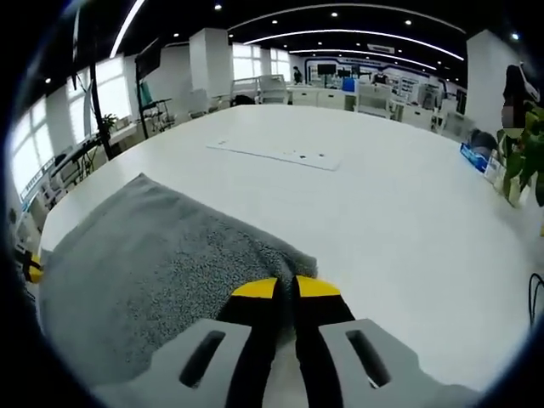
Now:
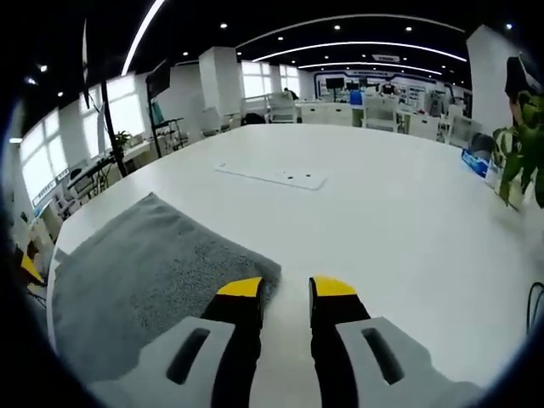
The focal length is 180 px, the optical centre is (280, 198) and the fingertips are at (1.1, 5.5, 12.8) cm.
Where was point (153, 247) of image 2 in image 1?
[150, 236]
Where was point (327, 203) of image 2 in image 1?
[347, 184]
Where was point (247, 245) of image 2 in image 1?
[270, 230]
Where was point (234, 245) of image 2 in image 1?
[255, 230]
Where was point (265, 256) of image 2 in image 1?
[292, 245]
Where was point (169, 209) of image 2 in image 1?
[164, 190]
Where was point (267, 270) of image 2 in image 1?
[298, 262]
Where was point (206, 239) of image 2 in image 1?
[217, 224]
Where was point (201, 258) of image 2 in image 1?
[214, 248]
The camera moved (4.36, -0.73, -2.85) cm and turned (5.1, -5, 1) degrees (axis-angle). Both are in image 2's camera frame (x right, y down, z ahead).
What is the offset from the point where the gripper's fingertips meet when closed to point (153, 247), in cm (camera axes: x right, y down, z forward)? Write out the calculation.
Same point in image 1: (150, 236)
Lens distortion: too large to triangulate
Estimated depth ≈ 19.8 cm
Right of the camera ≈ -17.9 cm
Down from the camera ≈ 7.0 cm
Offset = (right, down, depth) - fingertips = (-17.9, 7.0, 19.8) - (1.1, 5.5, 12.8) = (-19.0, 1.5, 7.0) cm
Between the fingers? no
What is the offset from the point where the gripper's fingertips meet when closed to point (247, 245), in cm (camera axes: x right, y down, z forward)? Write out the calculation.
Same point in image 1: (270, 230)
Lens distortion: small
Without the rotation = (270, 230) rotated by (-5.1, 5, -1) degrees = (286, 247)
Shift in x = 286 - 247 = 39 px
Pixels from centre = 286 - 280 = 6 px
Depth = (focal length × move right - pixels from centre × move ahead) / shift = (180 × 4.36 - 6 × (-2.85)) / 39 = (784.8 - (-17.1)) / 39 = 801.9 / 39 = 20.6 cm
Right of the camera ≈ -3.9 cm
Down from the camera ≈ 5.6 cm
Offset = (right, down, depth) - fingertips = (-3.9, 5.6, 20.6) - (1.1, 5.5, 12.8) = (-5.0, 0.1, 7.8) cm
Between the fingers? no
